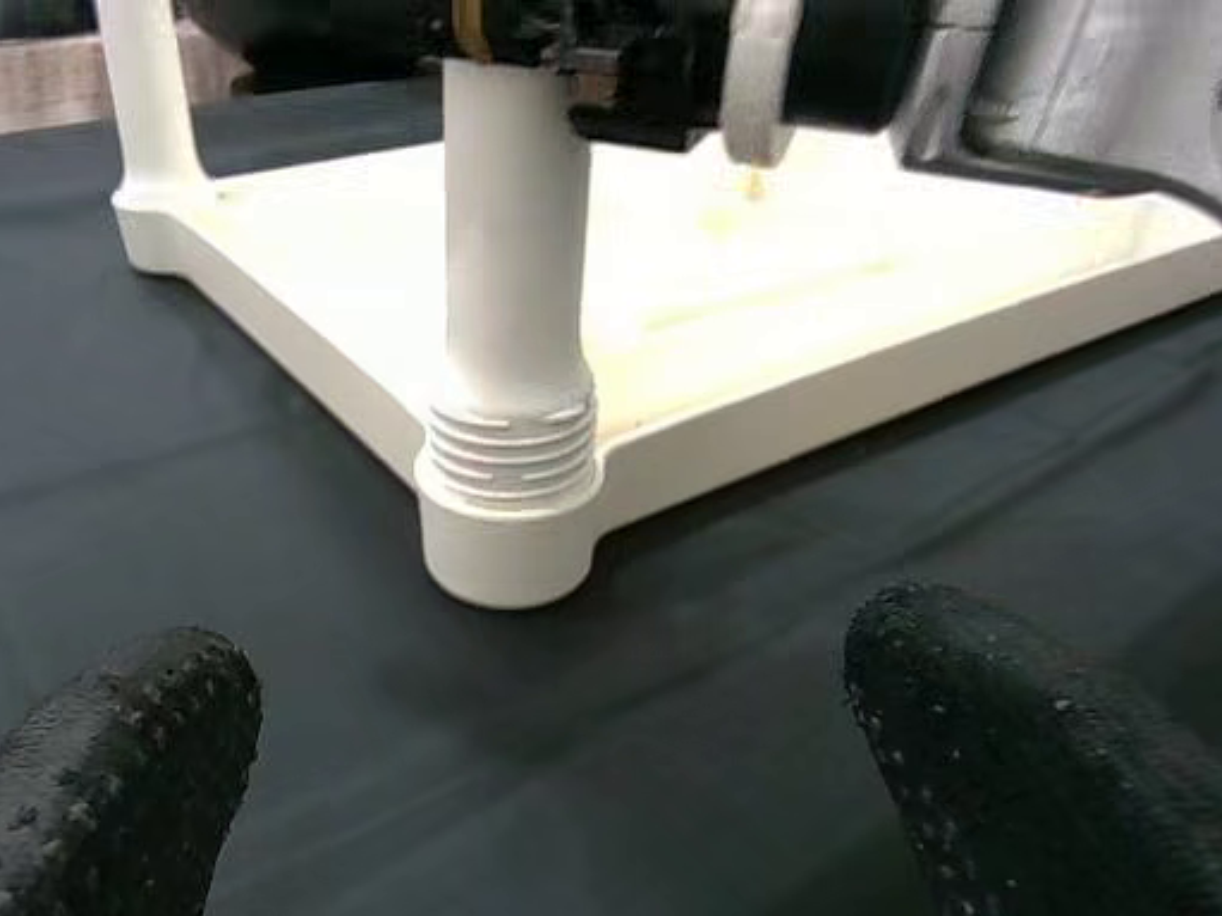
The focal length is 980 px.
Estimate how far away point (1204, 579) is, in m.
0.29
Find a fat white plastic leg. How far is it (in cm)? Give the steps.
Location: (508, 472)
Edges: (508, 68), (508, 606)
Size in the image = 606 - 68 = 538 px
True size ~ 13.3 cm
Depth = focal length * true size / size in the image = 980 * 13.3 / 538 = 24.2 cm
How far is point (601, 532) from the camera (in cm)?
29.6
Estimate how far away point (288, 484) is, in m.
0.33
